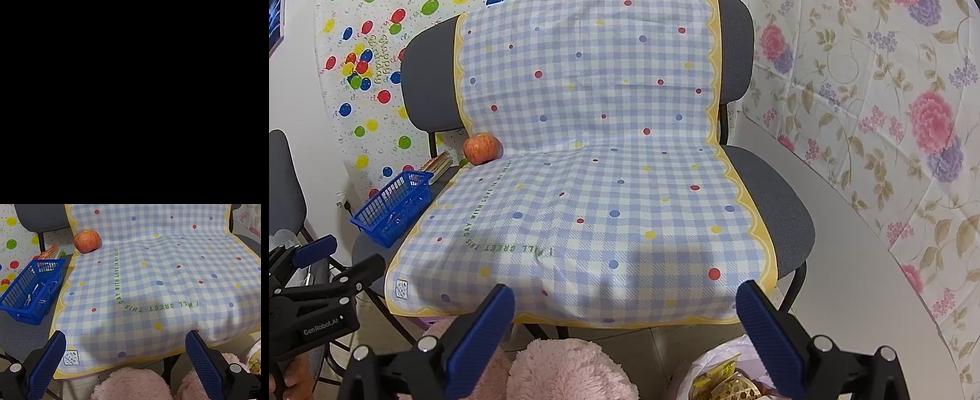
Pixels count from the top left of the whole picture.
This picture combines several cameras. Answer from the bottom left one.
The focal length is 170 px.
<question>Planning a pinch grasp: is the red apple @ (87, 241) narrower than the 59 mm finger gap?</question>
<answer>no</answer>
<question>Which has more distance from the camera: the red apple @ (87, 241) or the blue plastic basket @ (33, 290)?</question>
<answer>The red apple is the farther one.</answer>
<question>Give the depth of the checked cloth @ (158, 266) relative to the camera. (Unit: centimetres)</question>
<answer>Roughly 39.2 cm.</answer>
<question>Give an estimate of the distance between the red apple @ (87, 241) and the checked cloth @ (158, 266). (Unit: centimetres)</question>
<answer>About 22.6 cm apart.</answer>
